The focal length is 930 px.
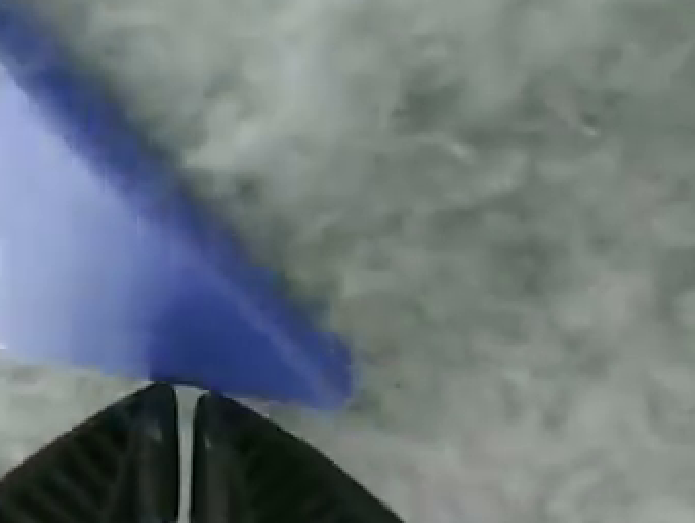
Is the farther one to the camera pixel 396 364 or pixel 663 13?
pixel 396 364

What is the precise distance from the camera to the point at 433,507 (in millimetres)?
137

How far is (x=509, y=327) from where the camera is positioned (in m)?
0.120

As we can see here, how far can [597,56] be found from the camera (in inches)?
3.97

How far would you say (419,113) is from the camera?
0.105 m

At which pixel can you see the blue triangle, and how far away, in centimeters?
(105, 243), 11.1 centimeters

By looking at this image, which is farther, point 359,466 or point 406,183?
point 359,466

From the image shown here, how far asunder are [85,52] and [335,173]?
3.2 centimetres

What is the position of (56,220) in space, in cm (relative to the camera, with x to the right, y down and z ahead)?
(-3.5, -0.5, 11.0)

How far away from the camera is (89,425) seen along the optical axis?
0.111 metres

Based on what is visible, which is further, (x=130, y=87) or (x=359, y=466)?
(x=359, y=466)

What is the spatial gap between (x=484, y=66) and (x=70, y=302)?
0.058 meters

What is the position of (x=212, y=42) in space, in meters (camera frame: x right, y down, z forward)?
(-0.015, -0.024, 0.101)

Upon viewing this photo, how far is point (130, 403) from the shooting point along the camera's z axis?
117 millimetres

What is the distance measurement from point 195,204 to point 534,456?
0.190ft

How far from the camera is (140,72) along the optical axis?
0.103 m

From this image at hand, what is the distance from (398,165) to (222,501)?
4.5 cm

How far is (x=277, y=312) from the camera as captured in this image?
0.385 ft
